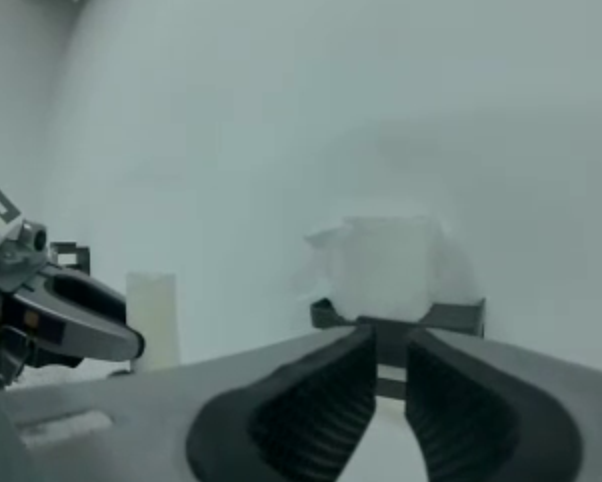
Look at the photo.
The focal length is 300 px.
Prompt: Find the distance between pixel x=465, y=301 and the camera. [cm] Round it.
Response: That's 31 cm.

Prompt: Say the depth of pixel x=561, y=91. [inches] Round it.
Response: Close to 9 in.

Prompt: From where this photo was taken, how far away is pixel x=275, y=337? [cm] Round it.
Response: Depth: 48 cm.

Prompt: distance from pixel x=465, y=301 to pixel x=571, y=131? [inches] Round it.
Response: Estimated: 9 in.

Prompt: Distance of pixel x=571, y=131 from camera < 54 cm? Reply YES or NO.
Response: YES

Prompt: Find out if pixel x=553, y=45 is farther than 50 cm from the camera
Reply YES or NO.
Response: NO

